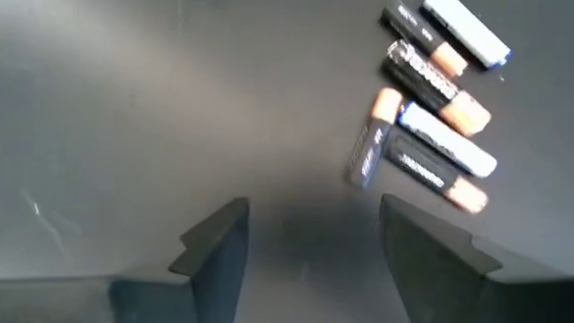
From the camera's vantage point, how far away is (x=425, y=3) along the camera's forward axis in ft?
0.470

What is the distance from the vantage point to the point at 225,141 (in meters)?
0.157

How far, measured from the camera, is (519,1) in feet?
0.493

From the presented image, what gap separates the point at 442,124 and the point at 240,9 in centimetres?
11.3

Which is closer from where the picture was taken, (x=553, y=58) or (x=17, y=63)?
(x=553, y=58)

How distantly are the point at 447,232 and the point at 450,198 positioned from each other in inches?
2.80

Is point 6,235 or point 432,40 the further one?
point 6,235

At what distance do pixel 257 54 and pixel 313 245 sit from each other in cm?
9.8

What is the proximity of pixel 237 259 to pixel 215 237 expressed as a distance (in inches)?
0.61

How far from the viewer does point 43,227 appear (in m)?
0.160

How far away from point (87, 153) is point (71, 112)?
2.4 cm

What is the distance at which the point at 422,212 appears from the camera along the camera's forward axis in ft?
0.294

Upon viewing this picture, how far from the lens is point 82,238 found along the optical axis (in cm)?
15.8

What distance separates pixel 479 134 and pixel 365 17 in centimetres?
7.7

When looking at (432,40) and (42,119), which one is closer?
(432,40)

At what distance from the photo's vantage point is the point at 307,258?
0.149 metres

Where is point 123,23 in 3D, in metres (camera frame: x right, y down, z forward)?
(-0.087, -0.074, 0.166)

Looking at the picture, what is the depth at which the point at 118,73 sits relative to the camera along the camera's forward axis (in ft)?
0.537

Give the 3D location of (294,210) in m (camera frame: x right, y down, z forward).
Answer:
(0.004, 0.023, 0.151)

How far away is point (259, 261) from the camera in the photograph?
0.151m

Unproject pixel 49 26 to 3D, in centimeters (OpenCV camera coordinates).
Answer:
(-13.0, -7.4, 16.9)
